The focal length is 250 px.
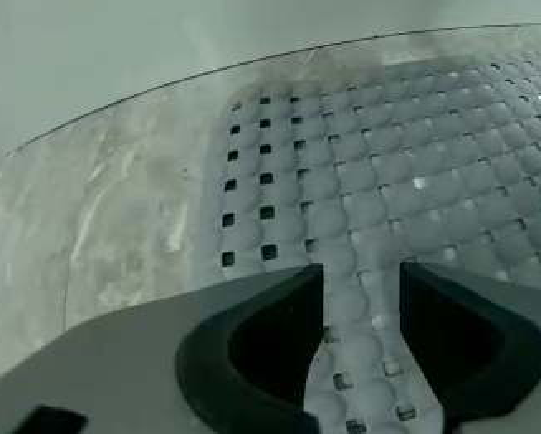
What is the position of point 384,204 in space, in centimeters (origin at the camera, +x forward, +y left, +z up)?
(15.9, -7.6, 0.6)

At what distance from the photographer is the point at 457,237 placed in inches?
5.30

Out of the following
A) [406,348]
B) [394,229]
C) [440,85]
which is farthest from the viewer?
[440,85]

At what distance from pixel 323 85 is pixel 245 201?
0.132 metres

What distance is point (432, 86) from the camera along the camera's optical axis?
0.175 metres

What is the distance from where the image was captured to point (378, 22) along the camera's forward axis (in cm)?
20.4

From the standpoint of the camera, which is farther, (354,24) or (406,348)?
(354,24)

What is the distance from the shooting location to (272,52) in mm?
252

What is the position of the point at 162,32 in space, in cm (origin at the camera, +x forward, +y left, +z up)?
(22.8, 13.1, 18.3)

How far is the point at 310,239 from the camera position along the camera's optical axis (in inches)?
6.64

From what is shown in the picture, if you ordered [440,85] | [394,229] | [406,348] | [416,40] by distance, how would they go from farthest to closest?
[416,40]
[440,85]
[394,229]
[406,348]

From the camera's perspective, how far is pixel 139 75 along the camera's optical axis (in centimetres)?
28.0

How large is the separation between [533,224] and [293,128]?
204 millimetres

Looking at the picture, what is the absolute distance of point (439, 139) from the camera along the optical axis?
0.158m

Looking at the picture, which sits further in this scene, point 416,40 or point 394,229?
point 416,40

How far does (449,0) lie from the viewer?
160mm

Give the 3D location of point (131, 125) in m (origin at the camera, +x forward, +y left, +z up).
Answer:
(0.286, 0.169, 0.096)

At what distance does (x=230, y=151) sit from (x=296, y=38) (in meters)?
0.153

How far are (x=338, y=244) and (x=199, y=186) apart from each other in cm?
12.4

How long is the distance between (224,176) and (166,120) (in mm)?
121

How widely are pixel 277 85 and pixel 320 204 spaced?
13.4cm

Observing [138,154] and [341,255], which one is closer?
[341,255]

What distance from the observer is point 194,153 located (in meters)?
0.235
